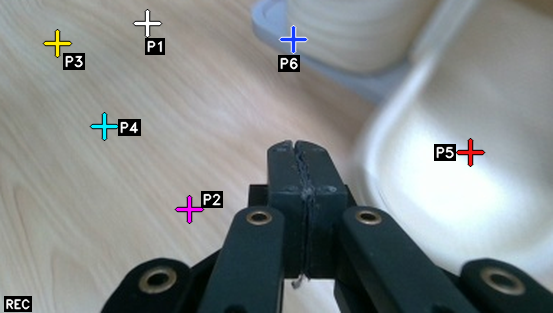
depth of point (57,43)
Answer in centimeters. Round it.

26 centimetres

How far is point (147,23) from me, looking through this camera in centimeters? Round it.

26 centimetres

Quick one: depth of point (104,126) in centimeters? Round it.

21 centimetres

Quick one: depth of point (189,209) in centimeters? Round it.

18 centimetres

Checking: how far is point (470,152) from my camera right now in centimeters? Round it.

18 centimetres

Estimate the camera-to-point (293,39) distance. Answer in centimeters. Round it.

20 centimetres

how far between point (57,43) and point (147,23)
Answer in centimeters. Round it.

8 centimetres

